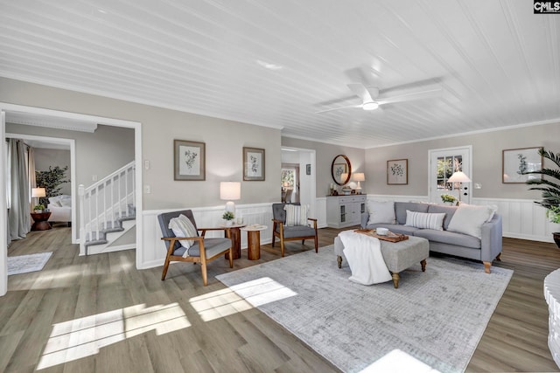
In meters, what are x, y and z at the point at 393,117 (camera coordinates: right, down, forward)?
(2.12, -1.29, 4.61)

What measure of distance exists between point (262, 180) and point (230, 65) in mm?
2759

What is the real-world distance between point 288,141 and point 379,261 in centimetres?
400

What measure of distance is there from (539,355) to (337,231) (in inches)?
182

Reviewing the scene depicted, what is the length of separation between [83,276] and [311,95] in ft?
13.2

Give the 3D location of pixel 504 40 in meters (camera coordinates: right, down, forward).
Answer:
(1.98, -1.29, 2.17)

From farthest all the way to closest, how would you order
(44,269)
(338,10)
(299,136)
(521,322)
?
(299,136) → (44,269) → (521,322) → (338,10)

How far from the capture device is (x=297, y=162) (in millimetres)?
9961

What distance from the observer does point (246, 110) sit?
414 centimetres

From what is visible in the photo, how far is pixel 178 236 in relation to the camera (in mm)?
3279

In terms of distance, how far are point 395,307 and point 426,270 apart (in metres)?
1.38

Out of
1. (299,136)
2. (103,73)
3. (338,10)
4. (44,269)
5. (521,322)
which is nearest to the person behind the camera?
(338,10)

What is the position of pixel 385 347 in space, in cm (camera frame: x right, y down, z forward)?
(81, 124, 190)

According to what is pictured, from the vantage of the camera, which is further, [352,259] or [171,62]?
[352,259]

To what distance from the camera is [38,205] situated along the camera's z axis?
6.59 metres

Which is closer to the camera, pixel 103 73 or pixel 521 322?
pixel 521 322

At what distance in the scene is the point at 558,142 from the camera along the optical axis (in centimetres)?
489

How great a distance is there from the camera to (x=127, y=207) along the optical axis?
16.9ft

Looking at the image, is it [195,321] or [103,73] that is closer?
[195,321]

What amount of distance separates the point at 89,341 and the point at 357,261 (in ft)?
9.31

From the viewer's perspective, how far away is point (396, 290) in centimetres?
289

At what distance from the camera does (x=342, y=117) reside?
182 inches

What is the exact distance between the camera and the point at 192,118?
4.16m
